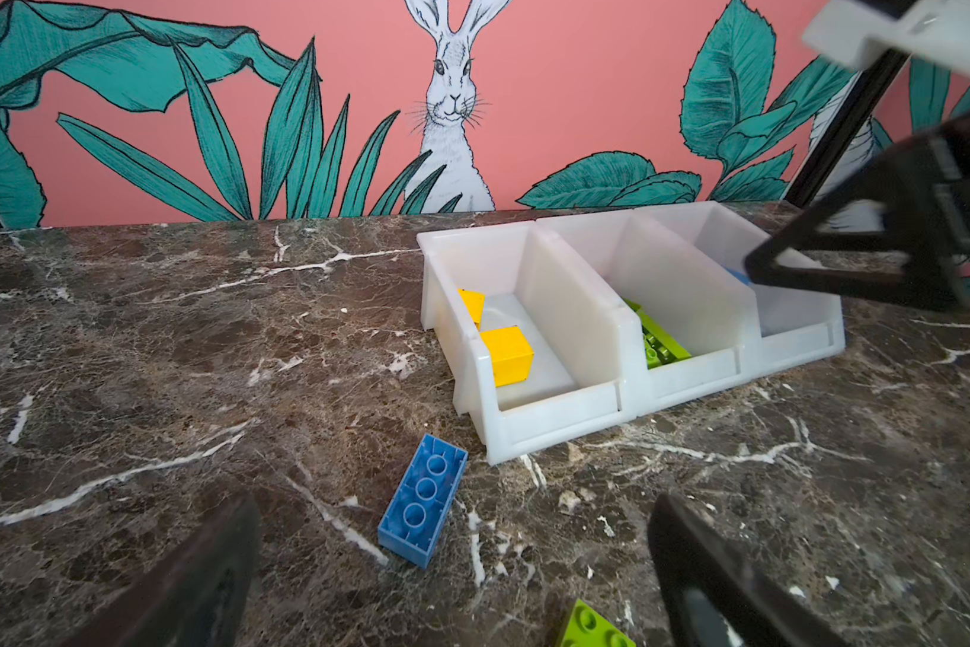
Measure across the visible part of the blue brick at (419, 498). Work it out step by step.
Actual size ≈ 3.3 cm
Opposite edges: (398, 489), (447, 511)
Size in the image = √((447 - 398)² + (511 - 489)²) = 54 px
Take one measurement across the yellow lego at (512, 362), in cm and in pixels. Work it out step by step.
Actual size ≈ 4.4 cm
Opposite edges: (503, 328), (518, 382)
Size in the image = √((518 - 503)² + (382 - 328)²) = 56 px
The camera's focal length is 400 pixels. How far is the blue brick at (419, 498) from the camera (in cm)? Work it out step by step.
Depth = focal length × actual size / size in the image = 400 × 3.3 / 54 = 24.4 cm
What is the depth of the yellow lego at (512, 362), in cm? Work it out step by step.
Depth = focal length × actual size / size in the image = 400 × 4.4 / 56 = 31.4 cm
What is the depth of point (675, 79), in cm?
56.3
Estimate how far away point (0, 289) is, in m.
0.366
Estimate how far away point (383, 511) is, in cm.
25.5
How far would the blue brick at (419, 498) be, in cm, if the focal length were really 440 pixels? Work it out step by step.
Depth = focal length × actual size / size in the image = 440 × 3.3 / 54 = 26.9 cm
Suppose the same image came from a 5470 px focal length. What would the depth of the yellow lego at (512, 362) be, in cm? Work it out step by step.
Depth = focal length × actual size / size in the image = 5470 × 4.4 / 56 = 429.8 cm
